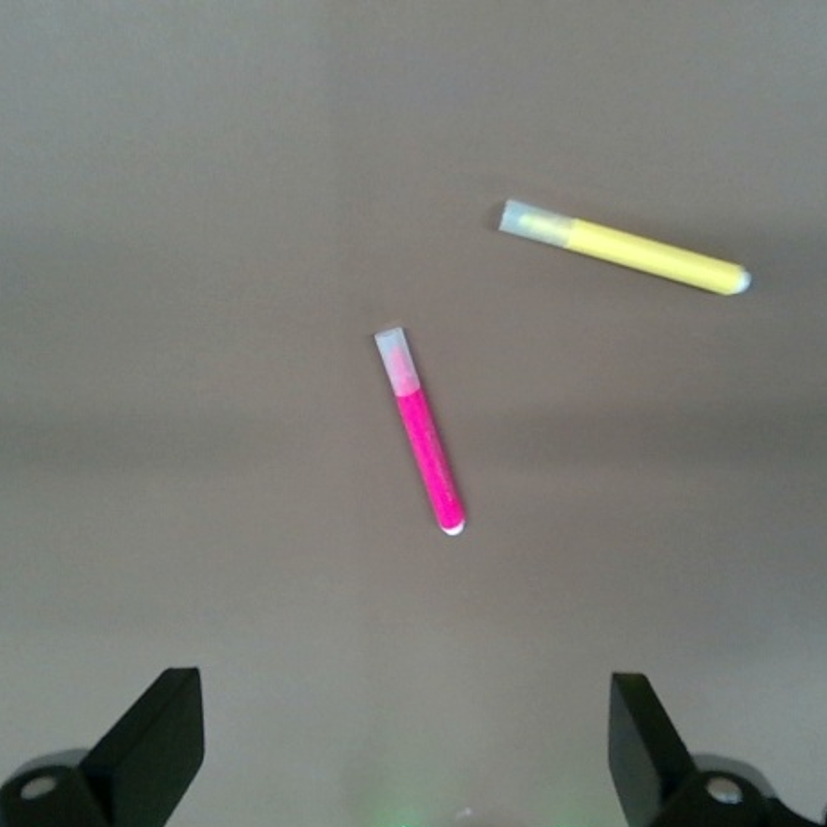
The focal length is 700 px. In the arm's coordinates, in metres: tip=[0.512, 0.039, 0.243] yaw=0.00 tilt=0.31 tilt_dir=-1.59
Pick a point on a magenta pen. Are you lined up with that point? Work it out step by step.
Magenta pen: pixel (390, 341)
Going straight down, the gripper lands at: (437, 360)
Offset right in the picture ≈ -0.025 m
Offset up in the picture ≈ 0.012 m
Picture right, in the arm's axes = (cos(yaw), sin(yaw)) = (cos(0.00), sin(0.00)) = (1.000, 0.000)
Picture up, in the arm's axes = (-sin(yaw), cos(yaw)) = (0.000, 1.000)
Move = offset right × picture right + offset up × picture up = -0.025 × (1.000, 0.000) + 0.012 × (0.000, 1.000) = (-0.025, 0.012) m
Target = tip + move = (0.512, 0.039) + (-0.025, 0.012) = (0.487, 0.051) m
Length of the move = √((-0.025)² + 0.012²) = 0.028 m
Lined up (within 0.02 m)? 0.028 ≥ 0.02, so no
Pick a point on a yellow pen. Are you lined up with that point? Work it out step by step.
Yellow pen: pixel (534, 224)
Going straight down, the gripper lands at: (437, 360)
Offset right in the picture ≈ 0.051 m
Offset up in the picture ≈ 0.074 m
Picture right, in the arm's axes = (cos(yaw), sin(yaw)) = (cos(0.00), sin(0.00)) = (1.000, 0.000)
Picture up, in the arm's axes = (-sin(yaw), cos(yaw)) = (0.000, 1.000)
Move = offset right × picture right + offset up × picture up = 0.051 × (1.000, 0.000) + 0.074 × (0.000, 1.000) = (0.051, 0.074) m
Target = tip + move = (0.512, 0.039) + (0.051, 0.074) = (0.563, 0.113) m
Length of the move = √(0.051² + 0.074²) = 0.090 m
Lined up (within 0.02 m)? 0.090 ≥ 0.02, so no
